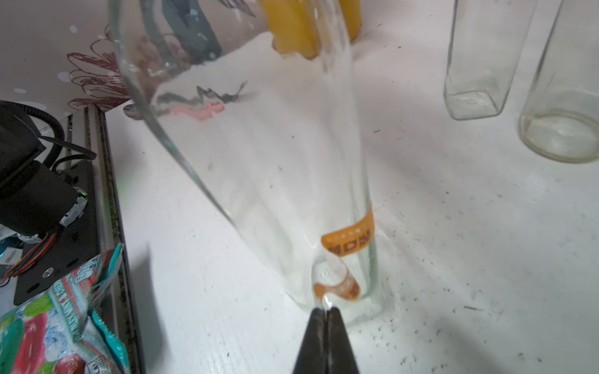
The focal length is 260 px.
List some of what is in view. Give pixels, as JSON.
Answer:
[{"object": "orange label", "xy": [348, 242]}, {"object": "bottle", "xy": [269, 162]}]

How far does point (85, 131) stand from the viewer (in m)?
0.507

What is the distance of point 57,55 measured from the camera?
51.1 cm

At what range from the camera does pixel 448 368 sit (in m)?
0.161

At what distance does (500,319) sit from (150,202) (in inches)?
14.19

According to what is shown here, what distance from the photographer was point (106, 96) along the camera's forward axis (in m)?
0.580

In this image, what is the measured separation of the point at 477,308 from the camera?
17.3cm

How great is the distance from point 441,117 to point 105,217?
412mm

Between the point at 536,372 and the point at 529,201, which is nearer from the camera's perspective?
the point at 536,372

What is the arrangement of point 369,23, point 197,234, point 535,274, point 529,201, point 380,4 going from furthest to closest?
point 380,4 → point 369,23 → point 197,234 → point 529,201 → point 535,274

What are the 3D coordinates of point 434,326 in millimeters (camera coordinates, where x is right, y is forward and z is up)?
(92, 175, -87)

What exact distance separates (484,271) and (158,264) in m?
0.288

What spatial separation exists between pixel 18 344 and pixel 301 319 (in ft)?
0.626

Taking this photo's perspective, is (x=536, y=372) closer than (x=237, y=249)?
Yes

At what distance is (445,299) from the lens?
0.182 metres

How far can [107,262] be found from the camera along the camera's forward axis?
252 mm

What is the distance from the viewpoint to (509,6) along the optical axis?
0.194 m

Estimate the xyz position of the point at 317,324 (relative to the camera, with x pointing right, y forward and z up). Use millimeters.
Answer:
(6, 85, -40)
